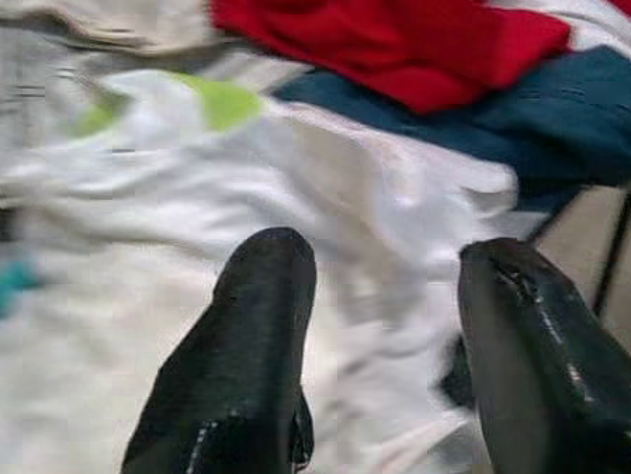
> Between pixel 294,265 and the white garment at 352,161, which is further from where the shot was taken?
the white garment at 352,161
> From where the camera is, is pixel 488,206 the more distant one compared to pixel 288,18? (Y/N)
N
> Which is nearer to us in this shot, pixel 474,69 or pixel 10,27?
pixel 474,69
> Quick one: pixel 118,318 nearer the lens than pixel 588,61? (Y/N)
Y
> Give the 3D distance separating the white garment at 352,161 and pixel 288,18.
15.3 centimeters
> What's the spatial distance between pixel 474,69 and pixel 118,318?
20.7 centimeters
